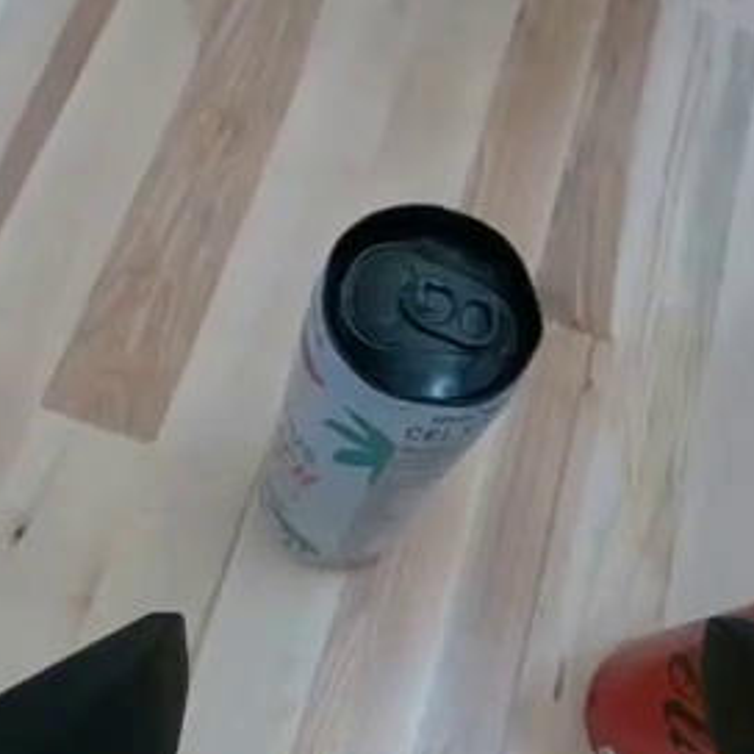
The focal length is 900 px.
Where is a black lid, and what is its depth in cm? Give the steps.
Location: (431, 306)
Edge pixels: (325, 304), (536, 304)
Size in the image = 536 - 325 = 211 px
Actual size ≈ 5.2 cm
Distance from the camera = focal length × actual size / size in the image = 900 × 5.2 / 211 = 22.2 cm
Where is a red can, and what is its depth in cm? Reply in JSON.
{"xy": [652, 747], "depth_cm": 29.9}
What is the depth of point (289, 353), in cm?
37.7
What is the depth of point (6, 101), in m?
0.39
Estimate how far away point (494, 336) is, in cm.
21.6
